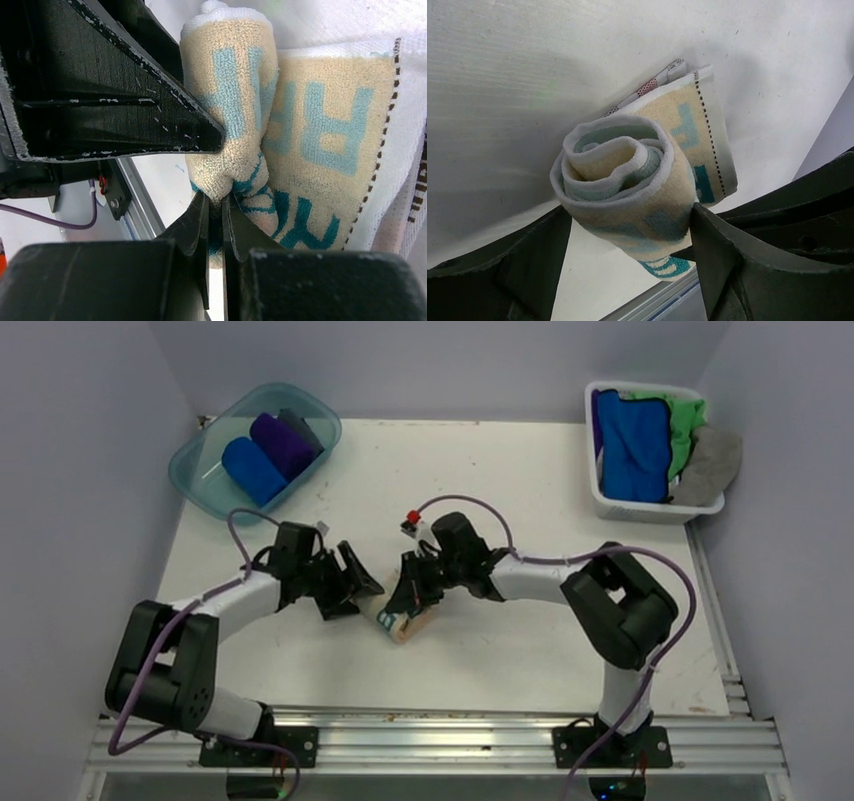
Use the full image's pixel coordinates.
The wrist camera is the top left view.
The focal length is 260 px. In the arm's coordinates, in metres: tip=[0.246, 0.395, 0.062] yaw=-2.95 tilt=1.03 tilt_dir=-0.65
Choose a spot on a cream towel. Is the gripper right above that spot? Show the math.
Cream towel: at (320, 140)
Going straight down, the gripper lands at: (261, 183)
Gap right in the picture ≈ 0.040 m
Gap up in the picture ≈ 0.031 m
Picture right, in the arm's axes = (cos(yaw), sin(yaw)) = (cos(-2.95), sin(-2.95)) = (-0.982, -0.190)
Picture up, in the arm's axes = (-sin(yaw), cos(yaw)) = (0.190, -0.982)
Move = gap right × picture right + gap up × picture up = 0.040 × (-0.982, -0.190) + 0.031 × (0.190, -0.982) = (-0.033, -0.038) m
Target = tip + move = (0.246, 0.395) + (-0.033, -0.038) = (0.213, 0.357) m
Distance to move = √((-0.033)² + (-0.038)²) = 0.050 m
Lined up (within 0.02 m)? 0.050 ≥ 0.02, so no
